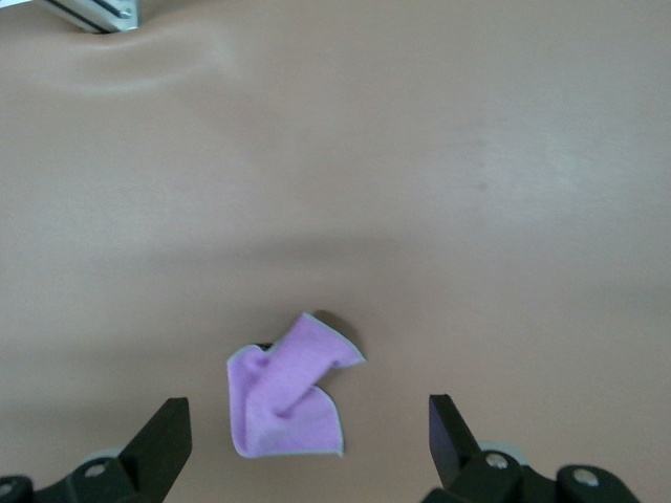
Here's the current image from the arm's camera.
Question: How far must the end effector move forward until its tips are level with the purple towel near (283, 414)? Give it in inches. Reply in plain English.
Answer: The approach depth from the fingertips to the purple towel is about 11.8 inches.

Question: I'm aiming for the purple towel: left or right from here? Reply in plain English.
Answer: For alignment with the purple towel, the direction of travel is left.

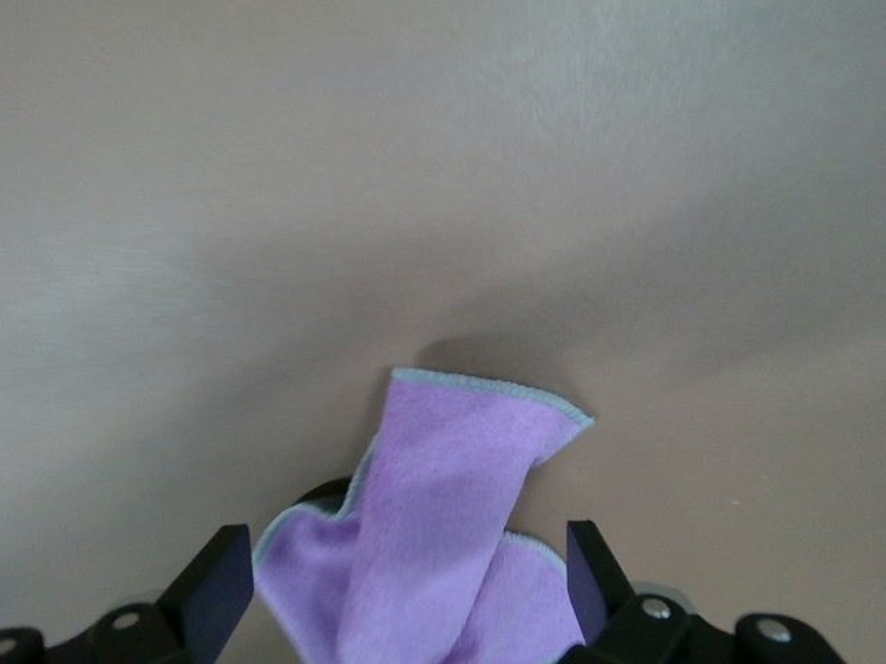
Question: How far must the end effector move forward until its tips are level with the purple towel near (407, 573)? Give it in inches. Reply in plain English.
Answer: The approach depth from the fingertips to the purple towel is about 1.7 inches.

